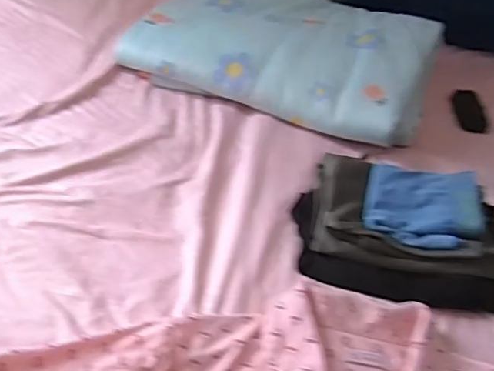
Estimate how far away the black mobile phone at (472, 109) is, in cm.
101.0
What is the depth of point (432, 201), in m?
0.703
